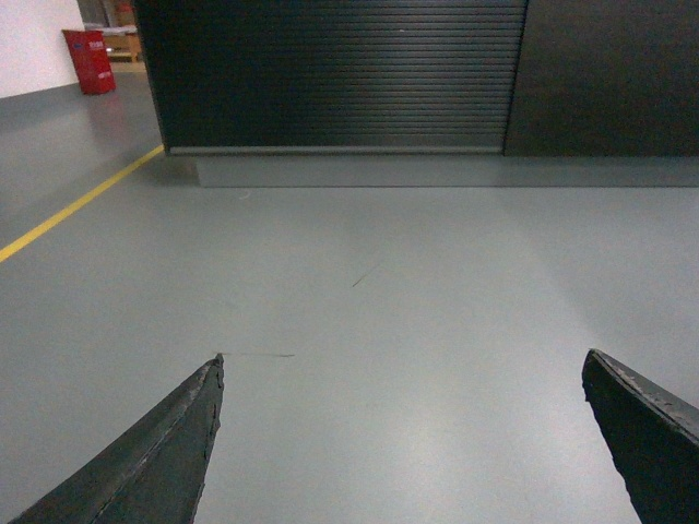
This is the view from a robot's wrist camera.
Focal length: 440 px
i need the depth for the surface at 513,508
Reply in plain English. Approximately 0.662 meters.
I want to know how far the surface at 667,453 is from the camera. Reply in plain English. I'd say 0.074 meters.
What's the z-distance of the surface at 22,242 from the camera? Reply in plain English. The camera is 1.407 meters from the surface at 22,242.
